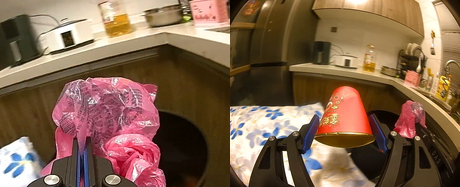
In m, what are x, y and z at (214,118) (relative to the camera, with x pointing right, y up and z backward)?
(0.294, -0.068, -0.494)

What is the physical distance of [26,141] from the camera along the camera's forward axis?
0.490 m

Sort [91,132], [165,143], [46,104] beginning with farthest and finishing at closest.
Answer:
[46,104], [165,143], [91,132]

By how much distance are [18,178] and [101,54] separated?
54.3 cm

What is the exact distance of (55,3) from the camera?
1.139 meters

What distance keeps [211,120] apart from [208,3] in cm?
41.9

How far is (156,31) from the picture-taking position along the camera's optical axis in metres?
0.797

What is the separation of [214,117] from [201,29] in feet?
1.034

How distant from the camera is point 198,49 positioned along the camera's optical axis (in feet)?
1.472

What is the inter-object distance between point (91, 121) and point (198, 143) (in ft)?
0.606

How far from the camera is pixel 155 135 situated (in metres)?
0.338

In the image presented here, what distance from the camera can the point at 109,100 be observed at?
14.5 cm

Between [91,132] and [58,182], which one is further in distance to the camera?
[91,132]

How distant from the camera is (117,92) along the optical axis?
0.495ft

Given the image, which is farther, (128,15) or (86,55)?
(128,15)

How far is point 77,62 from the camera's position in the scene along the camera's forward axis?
0.738 meters

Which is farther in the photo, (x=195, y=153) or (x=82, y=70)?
(x=82, y=70)

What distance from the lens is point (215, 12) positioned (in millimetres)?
582

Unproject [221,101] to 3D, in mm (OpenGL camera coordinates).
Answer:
(282, -18, -440)

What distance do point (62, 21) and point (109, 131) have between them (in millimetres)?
1026

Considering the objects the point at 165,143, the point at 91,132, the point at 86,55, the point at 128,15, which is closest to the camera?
the point at 91,132

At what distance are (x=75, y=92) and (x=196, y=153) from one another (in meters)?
0.205

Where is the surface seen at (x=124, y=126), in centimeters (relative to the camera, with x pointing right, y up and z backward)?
(0.8, -2.5, -14.2)
